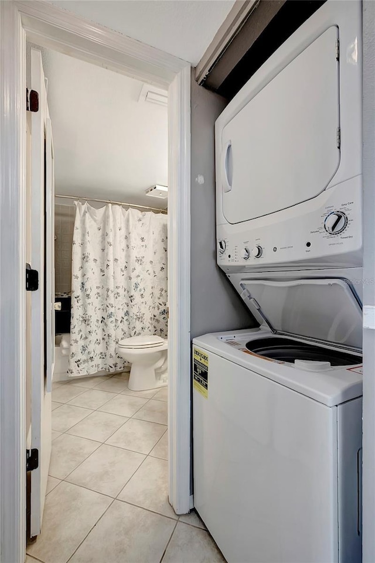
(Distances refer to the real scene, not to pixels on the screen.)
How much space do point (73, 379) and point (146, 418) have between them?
1.28 meters

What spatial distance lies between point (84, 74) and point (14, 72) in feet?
2.02

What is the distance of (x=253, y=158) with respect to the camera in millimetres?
1083

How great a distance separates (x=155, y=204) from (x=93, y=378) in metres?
2.40

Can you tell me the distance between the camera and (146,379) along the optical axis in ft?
9.24

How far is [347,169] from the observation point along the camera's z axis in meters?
0.71

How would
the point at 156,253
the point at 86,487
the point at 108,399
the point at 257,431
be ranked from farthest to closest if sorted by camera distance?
the point at 156,253, the point at 108,399, the point at 86,487, the point at 257,431

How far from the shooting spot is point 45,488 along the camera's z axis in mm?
1435

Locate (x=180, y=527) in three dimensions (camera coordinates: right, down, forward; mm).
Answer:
(-31, 1118, 1229)

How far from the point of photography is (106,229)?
123 inches

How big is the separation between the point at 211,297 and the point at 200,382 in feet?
1.37

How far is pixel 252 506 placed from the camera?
87 centimetres

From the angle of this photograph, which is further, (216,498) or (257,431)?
(216,498)

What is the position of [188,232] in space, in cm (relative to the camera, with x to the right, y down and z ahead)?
(1, -24, 131)

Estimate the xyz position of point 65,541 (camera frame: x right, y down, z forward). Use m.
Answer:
(-0.53, 1.12, 1.16)

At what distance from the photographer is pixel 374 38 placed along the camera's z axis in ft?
1.77

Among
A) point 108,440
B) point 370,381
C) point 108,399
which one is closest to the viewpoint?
point 370,381

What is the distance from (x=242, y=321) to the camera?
4.93 feet

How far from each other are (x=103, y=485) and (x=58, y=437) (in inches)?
25.3

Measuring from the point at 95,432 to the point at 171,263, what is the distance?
1.52 m

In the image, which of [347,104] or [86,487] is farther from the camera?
[86,487]

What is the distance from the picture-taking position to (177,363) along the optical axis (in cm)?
129
